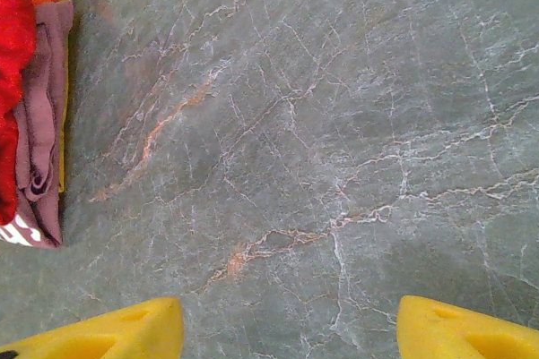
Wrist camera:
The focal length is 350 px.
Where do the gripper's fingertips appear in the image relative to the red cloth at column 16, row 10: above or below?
below
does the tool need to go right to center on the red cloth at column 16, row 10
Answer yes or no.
no
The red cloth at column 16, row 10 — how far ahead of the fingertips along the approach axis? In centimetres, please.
about 24.4 cm
